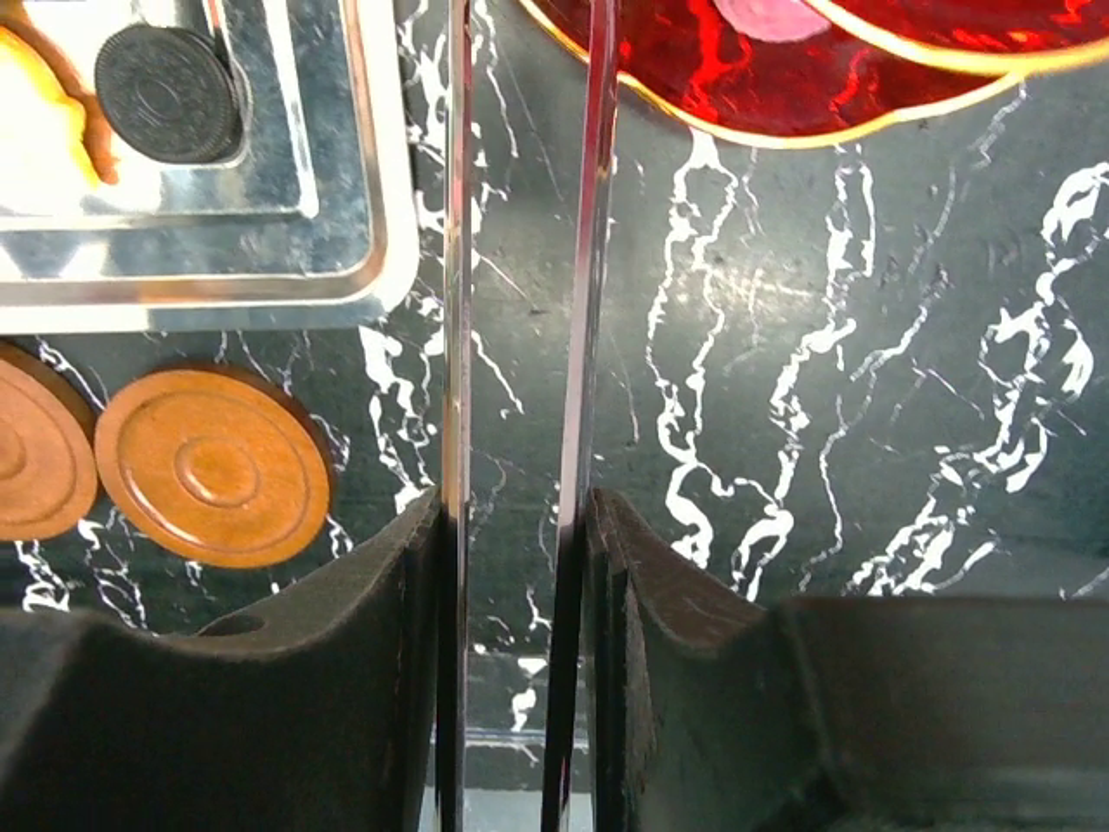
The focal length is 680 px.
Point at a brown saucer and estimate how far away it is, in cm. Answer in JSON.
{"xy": [210, 458], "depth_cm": 32.2}
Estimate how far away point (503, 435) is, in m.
0.320
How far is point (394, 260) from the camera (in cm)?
27.2
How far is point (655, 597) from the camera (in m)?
0.083
